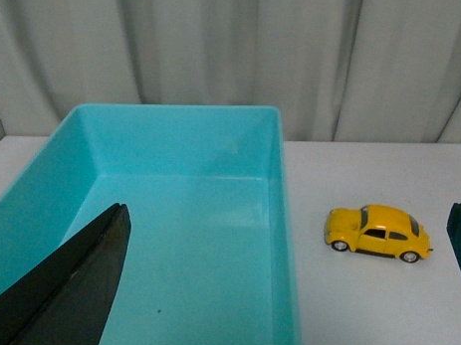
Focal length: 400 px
Question: Right or left: which direction should I push the toy to close its gap with the photo's centre line? Answer in JSON.
Answer: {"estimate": "left"}

Question: Suppose the planner mirrors the frame horizontally. Which side, right or left, holds the toy? Answer in JSON.
Answer: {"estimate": "left"}

